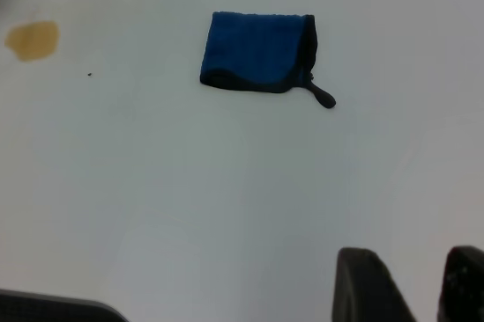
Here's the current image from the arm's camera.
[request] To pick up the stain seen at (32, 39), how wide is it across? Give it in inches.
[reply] 2.4 inches
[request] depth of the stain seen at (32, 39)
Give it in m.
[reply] 0.624 metres
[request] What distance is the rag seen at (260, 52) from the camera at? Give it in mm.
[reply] 606 millimetres
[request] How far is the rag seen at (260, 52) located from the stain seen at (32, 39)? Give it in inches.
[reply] 10.4 inches
